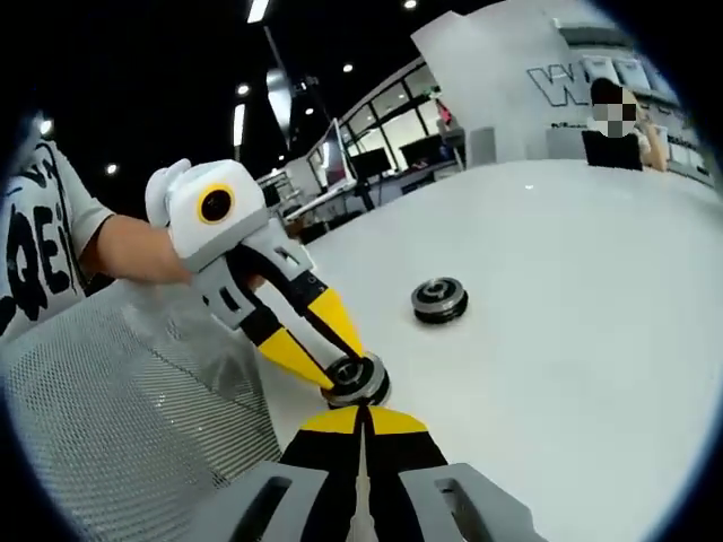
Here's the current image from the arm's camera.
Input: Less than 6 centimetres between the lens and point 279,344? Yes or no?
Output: no
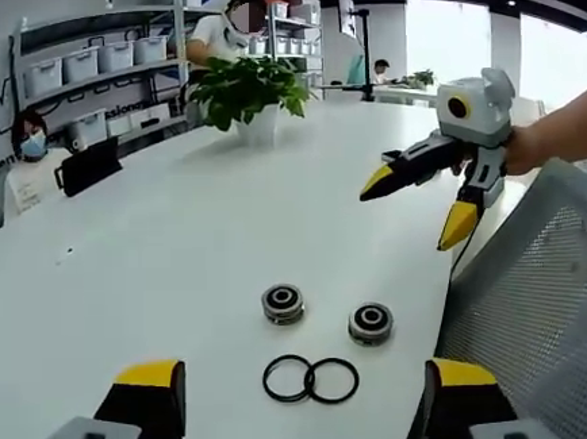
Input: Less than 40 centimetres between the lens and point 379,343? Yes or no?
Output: yes
